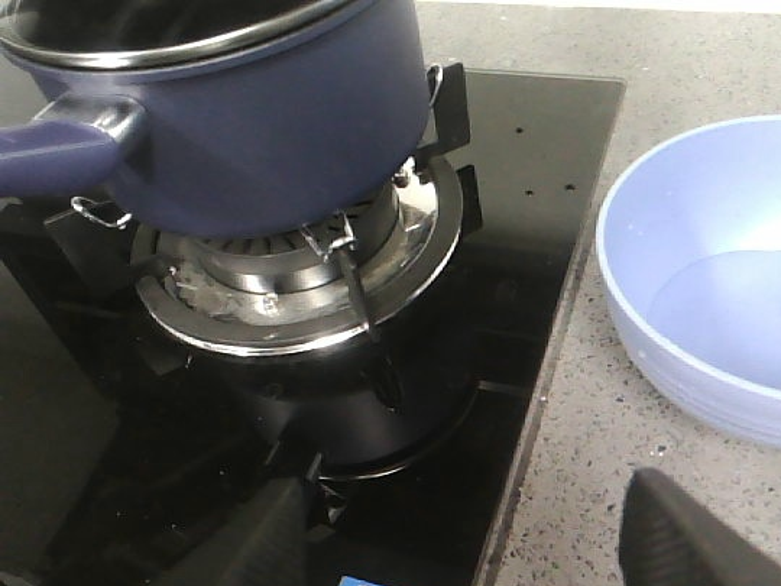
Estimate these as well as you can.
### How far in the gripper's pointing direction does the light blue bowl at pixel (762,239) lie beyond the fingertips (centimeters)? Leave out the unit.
22.3

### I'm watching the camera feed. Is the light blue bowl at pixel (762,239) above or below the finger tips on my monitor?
above

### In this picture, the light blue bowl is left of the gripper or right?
right

